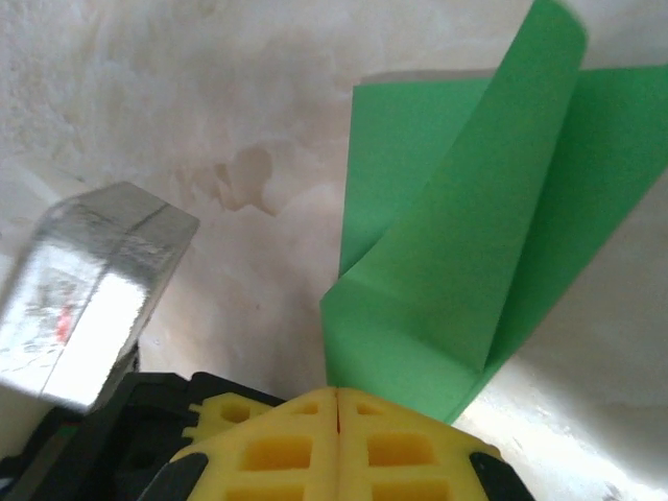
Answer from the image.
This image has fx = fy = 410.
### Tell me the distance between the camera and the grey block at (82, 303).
8.1 centimetres

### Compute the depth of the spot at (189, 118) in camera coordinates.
19.5 centimetres

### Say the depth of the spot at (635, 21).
8.1 centimetres

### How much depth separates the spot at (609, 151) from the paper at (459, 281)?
2.3 centimetres

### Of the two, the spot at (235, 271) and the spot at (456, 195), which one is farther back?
the spot at (235, 271)

